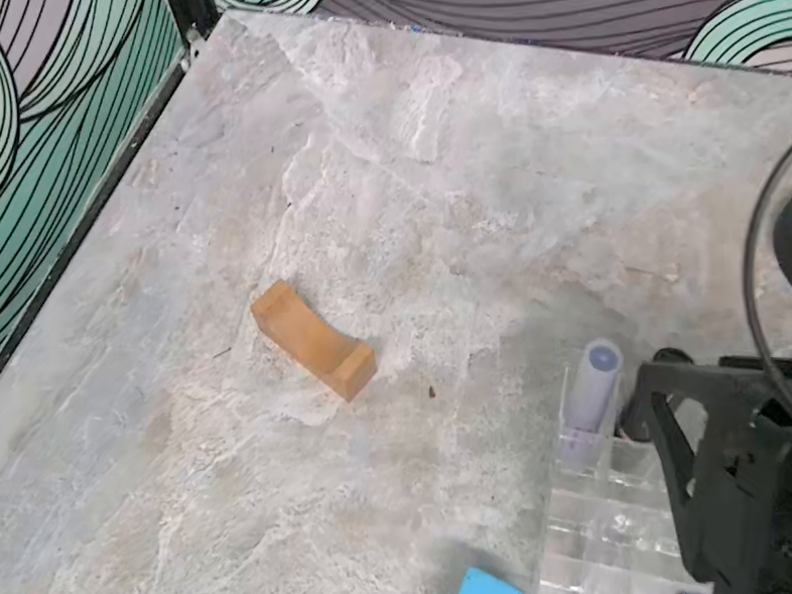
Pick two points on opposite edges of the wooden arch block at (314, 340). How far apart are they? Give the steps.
Actual size ≈ 8.2 cm
Edges: (258, 297), (369, 382)
Size in pixels = √((369 − 258)² + (382 − 297)²) = 140 px
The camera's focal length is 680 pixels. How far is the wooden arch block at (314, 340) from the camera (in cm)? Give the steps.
Distance = focal length × actual size / size in pixels = 680 × 8.2 / 140 = 39.8 cm
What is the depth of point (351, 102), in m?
0.535
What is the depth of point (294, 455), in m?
0.369
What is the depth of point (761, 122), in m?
0.529
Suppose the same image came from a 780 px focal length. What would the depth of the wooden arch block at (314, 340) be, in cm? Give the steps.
Distance = focal length × actual size / size in pixels = 780 × 8.2 / 140 = 45.7 cm
